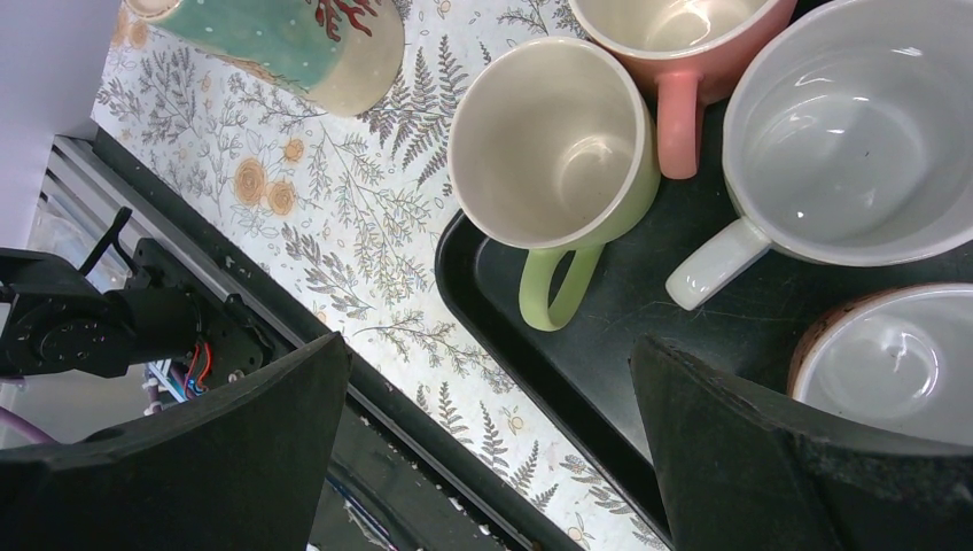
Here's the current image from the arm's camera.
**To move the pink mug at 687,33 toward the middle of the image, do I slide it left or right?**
left

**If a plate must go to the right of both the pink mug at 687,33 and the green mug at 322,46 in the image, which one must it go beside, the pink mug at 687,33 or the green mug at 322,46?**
the pink mug

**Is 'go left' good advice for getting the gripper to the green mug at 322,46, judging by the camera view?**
yes

